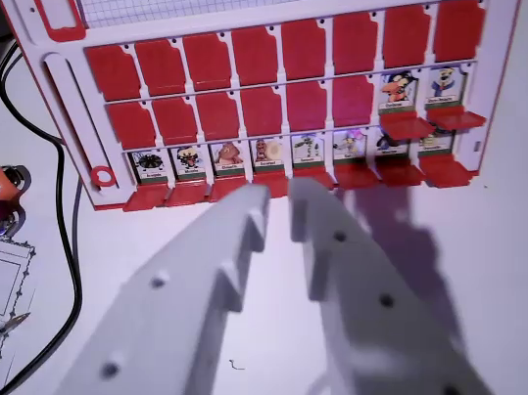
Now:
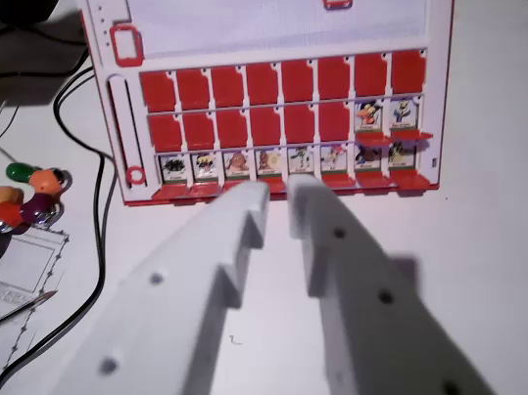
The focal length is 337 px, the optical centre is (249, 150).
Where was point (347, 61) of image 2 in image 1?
[374, 18]
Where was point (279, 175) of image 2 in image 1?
[281, 167]
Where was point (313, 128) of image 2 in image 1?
[325, 110]
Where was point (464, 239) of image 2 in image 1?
[508, 236]
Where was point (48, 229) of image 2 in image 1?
[10, 240]
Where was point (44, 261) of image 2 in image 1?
[11, 279]
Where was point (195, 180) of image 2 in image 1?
[178, 178]
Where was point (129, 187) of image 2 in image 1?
[97, 189]
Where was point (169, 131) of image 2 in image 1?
[137, 122]
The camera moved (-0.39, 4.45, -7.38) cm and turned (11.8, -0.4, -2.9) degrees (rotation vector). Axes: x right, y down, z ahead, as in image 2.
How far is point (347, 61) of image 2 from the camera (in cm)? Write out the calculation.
In image 1: (374, 18)
Lens distortion: small
With the camera's turn undone = (374, 18) rotated by (-11.8, 0.4, 2.9) degrees = (374, 99)
Parallax in y = 99 - 61 = 38 px
Pixels from centre = 99 - 150 = -51 px
Depth = (focal length * move down - pixels from centre * move ahead) / parallax = (337 * 4.45 - (-51) * (-7.38)) / 38 = (1499.65 - 376.38) / 38 = 1123.27 / 38 = 29.6 cm
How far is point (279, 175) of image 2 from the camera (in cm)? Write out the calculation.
In image 1: (281, 167)
Lens distortion: small
With the camera's turn undone = (281, 167) rotated by (-11.8, 0.4, 2.9) degrees = (282, 240)
Parallax in y = 240 - 175 = 65 px
Pixels from centre = 240 - 150 = 90 px
Depth = (focal length * move down - pixels from centre * move ahead) / parallax = (337 * 4.45 - 90 * (-7.38)) / 65 = (1499.65 - (-664.2)) / 65 = 2163.85 / 65 = 33.3 cm
